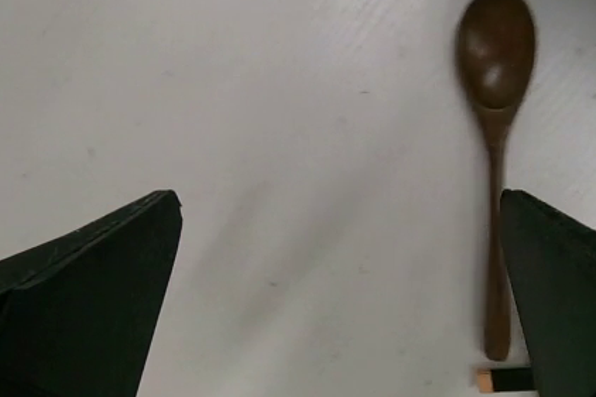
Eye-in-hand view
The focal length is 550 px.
[INFO] the copper spoon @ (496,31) distance (gripper tips): 4 inches.
